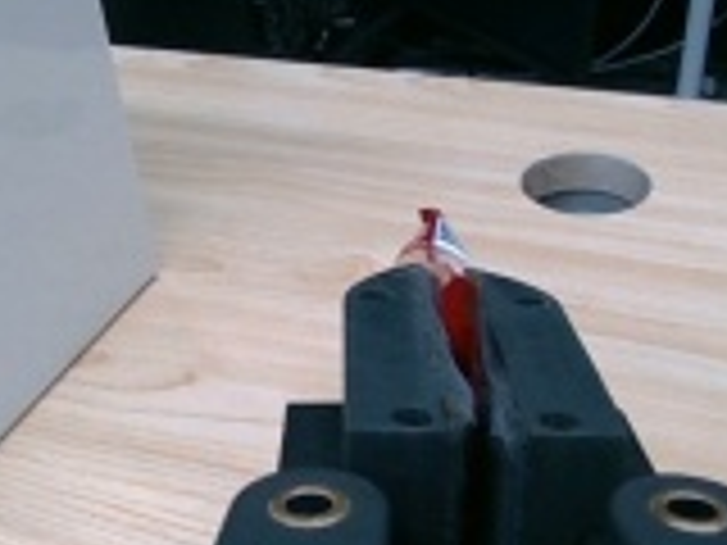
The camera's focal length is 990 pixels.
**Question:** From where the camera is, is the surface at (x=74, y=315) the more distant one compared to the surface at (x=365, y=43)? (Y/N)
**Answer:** N

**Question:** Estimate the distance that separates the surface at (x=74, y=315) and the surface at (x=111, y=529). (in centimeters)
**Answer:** 8.1

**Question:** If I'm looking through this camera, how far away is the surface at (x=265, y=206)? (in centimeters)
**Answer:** 39.0

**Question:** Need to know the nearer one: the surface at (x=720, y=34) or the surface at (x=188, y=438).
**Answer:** surface at (x=188, y=438)

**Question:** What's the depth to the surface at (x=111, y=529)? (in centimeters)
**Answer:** 25.6

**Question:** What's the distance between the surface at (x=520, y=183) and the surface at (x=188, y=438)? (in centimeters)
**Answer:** 17.5

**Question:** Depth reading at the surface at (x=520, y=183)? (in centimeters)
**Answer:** 39.0

